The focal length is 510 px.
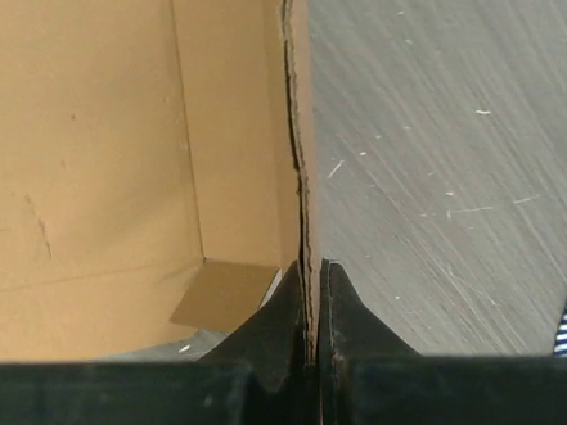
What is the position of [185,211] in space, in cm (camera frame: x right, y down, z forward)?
(-6.0, -0.1, 31.7)

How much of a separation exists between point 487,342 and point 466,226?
4.55 inches

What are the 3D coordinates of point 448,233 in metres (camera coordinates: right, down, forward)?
(0.138, 0.017, 0.414)

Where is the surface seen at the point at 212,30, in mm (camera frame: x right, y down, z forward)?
(-39, -102, 285)

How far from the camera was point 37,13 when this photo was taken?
0.886ft

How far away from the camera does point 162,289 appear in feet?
1.092

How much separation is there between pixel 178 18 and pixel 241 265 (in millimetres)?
153

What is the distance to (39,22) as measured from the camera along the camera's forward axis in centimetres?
27.2

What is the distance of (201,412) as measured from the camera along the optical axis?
33mm

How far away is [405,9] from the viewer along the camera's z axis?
14.41 inches

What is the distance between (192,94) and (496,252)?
0.295 meters

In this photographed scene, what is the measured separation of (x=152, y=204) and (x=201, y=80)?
8.1 centimetres

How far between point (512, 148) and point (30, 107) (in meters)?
0.358

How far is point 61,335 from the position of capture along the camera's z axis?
1.091 ft

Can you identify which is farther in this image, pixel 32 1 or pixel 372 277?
pixel 372 277

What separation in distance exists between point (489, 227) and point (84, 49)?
0.336 m

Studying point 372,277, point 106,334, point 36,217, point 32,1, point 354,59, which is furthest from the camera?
point 372,277

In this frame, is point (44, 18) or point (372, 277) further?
point (372, 277)

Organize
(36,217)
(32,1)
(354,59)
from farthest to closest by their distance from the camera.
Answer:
(354,59) > (36,217) > (32,1)

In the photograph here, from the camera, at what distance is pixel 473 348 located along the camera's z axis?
1.459 ft

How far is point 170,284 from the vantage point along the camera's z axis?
0.333m

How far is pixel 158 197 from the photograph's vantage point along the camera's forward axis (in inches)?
12.26

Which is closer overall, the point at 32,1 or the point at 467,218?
the point at 32,1
